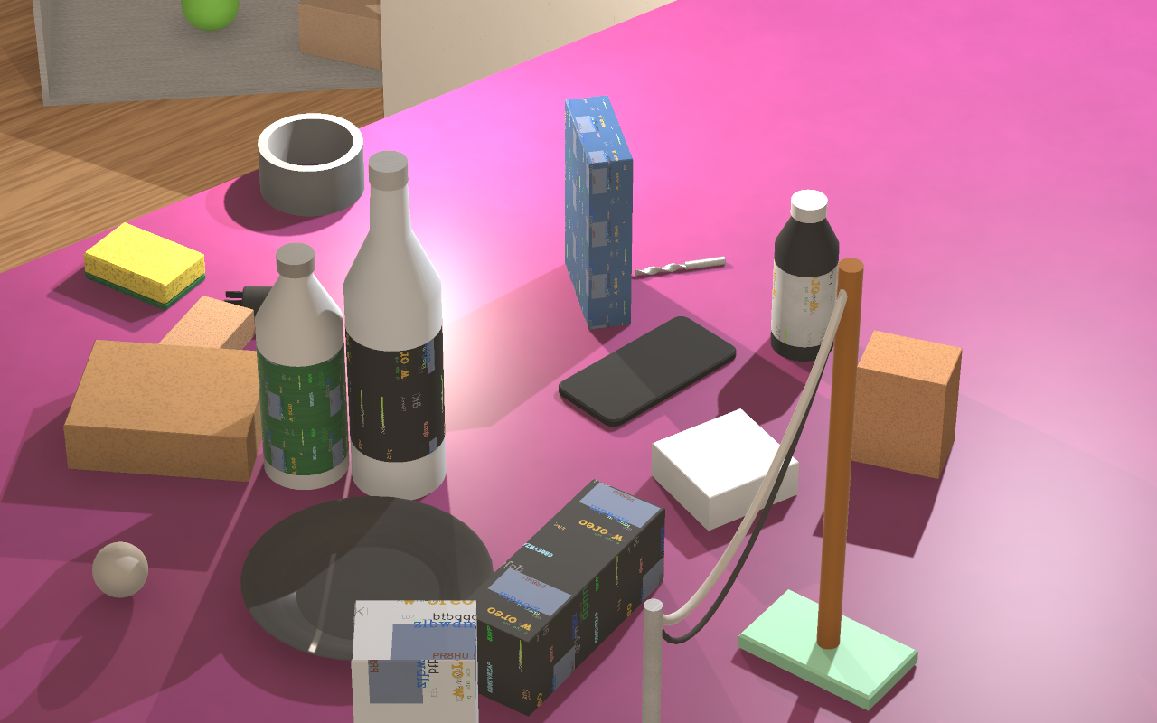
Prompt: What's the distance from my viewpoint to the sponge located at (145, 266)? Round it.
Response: approx. 303 cm

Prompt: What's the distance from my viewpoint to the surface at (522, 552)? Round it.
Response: approx. 265 cm

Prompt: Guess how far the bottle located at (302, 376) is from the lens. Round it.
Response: approx. 276 cm

